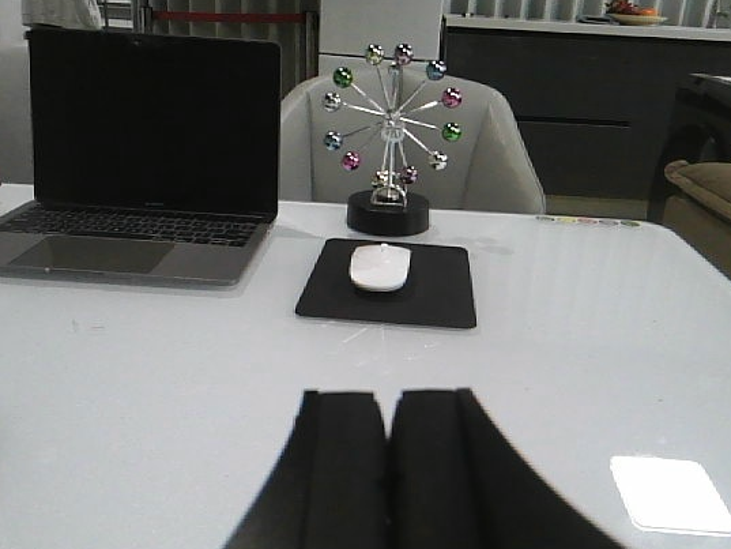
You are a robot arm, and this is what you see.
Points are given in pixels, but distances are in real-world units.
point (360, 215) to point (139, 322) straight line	0.317 metres
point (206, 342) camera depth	0.546 metres
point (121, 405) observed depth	0.463 metres
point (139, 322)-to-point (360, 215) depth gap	0.233 metres
